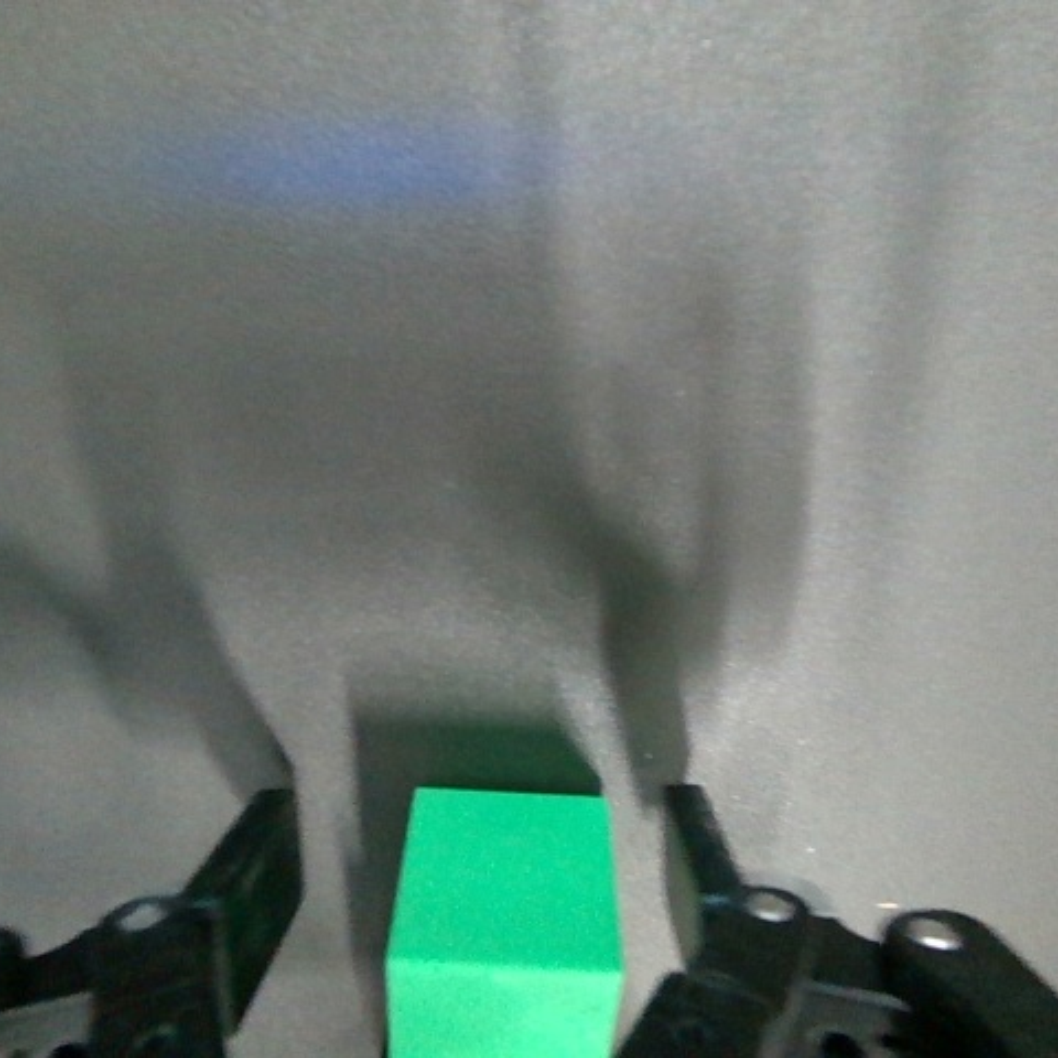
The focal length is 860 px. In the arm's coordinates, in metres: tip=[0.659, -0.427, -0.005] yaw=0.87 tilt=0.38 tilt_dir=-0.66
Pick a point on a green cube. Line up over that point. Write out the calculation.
Green cube: pixel (503, 922)
Spot straight below the gripper: (482, 861)
Offset right in the image ≈ 0.005 m
Offset up in the image ≈ 0.027 m (as if seen from straight overhead; perspective puts the point's pixel below the landing spot)
Image right, in the arm's axes = (cos(yaw), sin(yaw)) = (cos(0.87), sin(0.87)) = (0.645, 0.764)
Image up, in the arm's axes = (-sin(yaw), cos(yaw)) = (-0.764, 0.645)
Move = offset right × image right + offset up × image up = 0.005 × (0.645, 0.764) + 0.027 × (-0.764, 0.645) = (-0.017, 0.021) m
Target = tip + move = (0.659, -0.427) + (-0.017, 0.021) = (0.642, -0.406) m
Length of the move = √((-0.017)² + 0.021²) = 0.027 m
Lined up before the move (within 0.02 m)? 0.027 ≥ 0.02, so no
